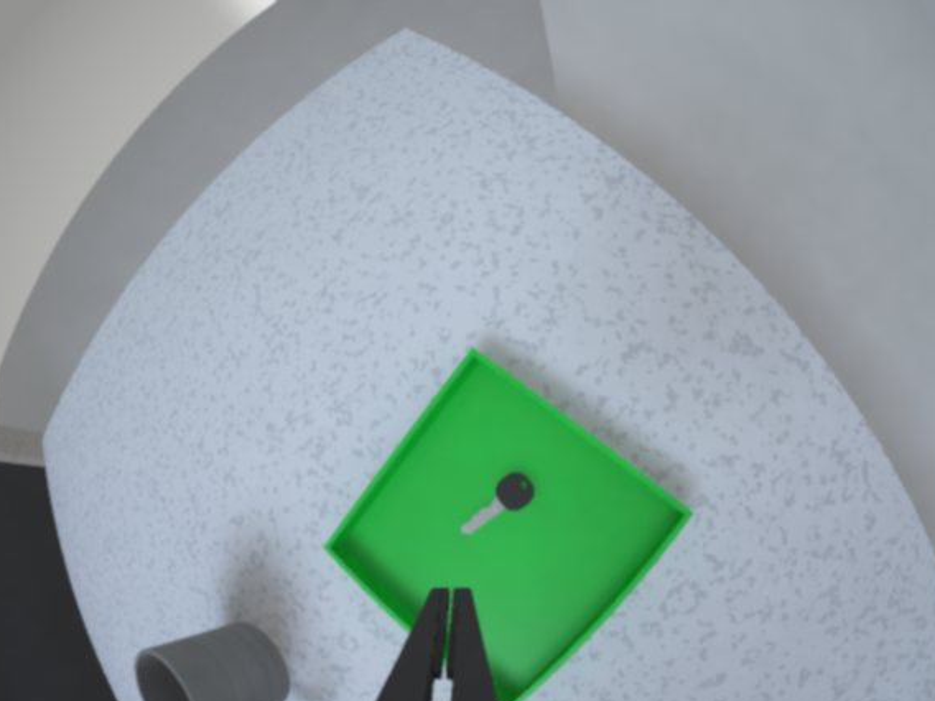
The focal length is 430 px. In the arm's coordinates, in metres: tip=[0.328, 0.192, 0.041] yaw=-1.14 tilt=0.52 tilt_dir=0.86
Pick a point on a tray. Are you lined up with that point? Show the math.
Tray: pixel (517, 555)
Spot straight below the gripper: (520, 534)
Gap right in the picture ≈ -0.001 m
Gap up in the picture ≈ -0.012 m
Picture right, in the arm's axes = (cos(yaw), sin(yaw)) = (cos(-1.14), sin(-1.14)) = (0.418, -0.909)
Picture up, in the arm's axes = (-sin(yaw), cos(yaw)) = (0.909, 0.418)
Move = gap right × picture right + gap up × picture up = -0.001 × (0.418, -0.909) + (-0.012) × (0.909, 0.418) = (-0.011, -0.004) m
Goal = tip + move = (0.328, 0.192) + (-0.011, -0.004) = (0.317, 0.188) m
Distance to move = √((-0.011)² + (-0.004)²) = 0.012 m
Lined up (within 0.02 m)? 0.012 < 0.02, so yes
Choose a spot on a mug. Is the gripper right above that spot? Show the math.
Mug: pixel (218, 688)
Spot straight below the gripper: (520, 534)
Gap right in the picture ≈ -0.166 m
Gap up in the picture ≈ -0.105 m
Picture right, in the arm's axes = (cos(yaw), sin(yaw)) = (cos(-1.14), sin(-1.14)) = (0.418, -0.909)
Picture up, in the arm's axes = (-sin(yaw), cos(yaw)) = (0.909, 0.418)
Move = gap right × picture right + gap up × picture up = -0.166 × (0.418, -0.909) + (-0.105) × (0.909, 0.418) = (-0.165, 0.107) m
Goal = tip + move = (0.328, 0.192) + (-0.165, 0.107) = (0.163, 0.299) m
Distance to move = √((-0.165)² + 0.107²) = 0.197 m
Lined up (within 0.02 m)? 0.197 ≥ 0.02, so no
